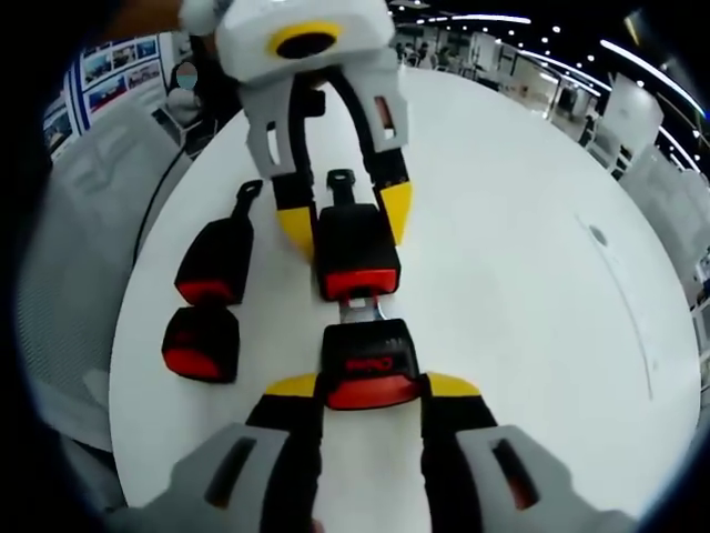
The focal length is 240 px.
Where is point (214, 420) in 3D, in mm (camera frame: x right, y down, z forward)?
(-94, 94, 105)

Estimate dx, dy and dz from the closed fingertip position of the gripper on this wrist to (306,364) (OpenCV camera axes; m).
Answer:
(-0.038, -0.006, 0.005)

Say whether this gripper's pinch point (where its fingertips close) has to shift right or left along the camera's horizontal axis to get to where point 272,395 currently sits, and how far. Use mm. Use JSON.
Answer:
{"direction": "left", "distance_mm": 40}

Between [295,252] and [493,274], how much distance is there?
15.9 centimetres

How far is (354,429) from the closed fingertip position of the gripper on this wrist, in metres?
0.031

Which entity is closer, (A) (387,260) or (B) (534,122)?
(A) (387,260)

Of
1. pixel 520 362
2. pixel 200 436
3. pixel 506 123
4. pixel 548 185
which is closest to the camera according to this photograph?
pixel 200 436

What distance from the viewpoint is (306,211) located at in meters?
0.138

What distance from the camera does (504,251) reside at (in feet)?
0.600

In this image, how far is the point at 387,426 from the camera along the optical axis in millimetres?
111

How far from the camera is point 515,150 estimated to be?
1.057 feet

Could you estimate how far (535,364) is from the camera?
0.126 meters

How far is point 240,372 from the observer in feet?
0.410

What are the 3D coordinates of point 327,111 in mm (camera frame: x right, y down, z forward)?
(-68, -312, 377)

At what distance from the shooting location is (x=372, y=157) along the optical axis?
0.412 feet

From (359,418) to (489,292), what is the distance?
127 mm

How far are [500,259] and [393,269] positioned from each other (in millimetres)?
110

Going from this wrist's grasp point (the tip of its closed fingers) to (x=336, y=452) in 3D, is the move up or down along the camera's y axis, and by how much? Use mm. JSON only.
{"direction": "down", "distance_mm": 38}

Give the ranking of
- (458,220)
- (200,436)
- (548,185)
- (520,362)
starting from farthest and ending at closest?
(548,185) → (458,220) → (520,362) → (200,436)

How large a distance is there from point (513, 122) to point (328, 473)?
76.5 centimetres

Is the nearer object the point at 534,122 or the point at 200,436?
the point at 200,436

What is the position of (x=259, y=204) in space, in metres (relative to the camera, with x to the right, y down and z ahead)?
(-0.103, -0.067, 0.212)

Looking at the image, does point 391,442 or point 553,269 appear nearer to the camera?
point 391,442

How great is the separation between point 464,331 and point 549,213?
0.718 ft

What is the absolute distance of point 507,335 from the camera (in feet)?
0.460

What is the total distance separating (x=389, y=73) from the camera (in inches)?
3.78

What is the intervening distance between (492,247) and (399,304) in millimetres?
105
